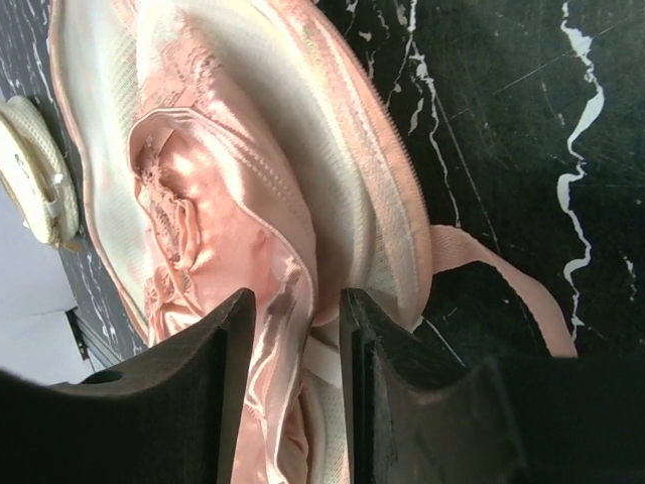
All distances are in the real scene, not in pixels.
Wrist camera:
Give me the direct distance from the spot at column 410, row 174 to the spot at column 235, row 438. About 8.5 cm.
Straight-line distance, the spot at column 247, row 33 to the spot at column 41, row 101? ~40.2 cm
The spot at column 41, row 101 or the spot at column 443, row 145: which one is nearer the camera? Going with the spot at column 443, row 145.
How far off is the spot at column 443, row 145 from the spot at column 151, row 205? About 15.0 cm.
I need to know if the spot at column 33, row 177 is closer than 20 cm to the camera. No.
